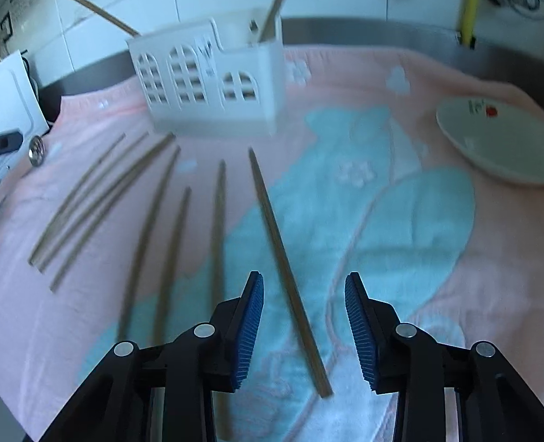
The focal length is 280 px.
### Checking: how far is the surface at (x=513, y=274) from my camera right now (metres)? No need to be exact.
0.14 metres.

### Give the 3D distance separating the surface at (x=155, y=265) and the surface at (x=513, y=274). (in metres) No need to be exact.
0.27 metres.

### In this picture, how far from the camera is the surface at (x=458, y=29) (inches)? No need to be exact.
10 inches.

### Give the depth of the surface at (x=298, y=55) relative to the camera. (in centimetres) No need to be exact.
34 centimetres.

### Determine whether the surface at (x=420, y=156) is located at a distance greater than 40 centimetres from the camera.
No.

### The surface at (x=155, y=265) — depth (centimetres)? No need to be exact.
20 centimetres.

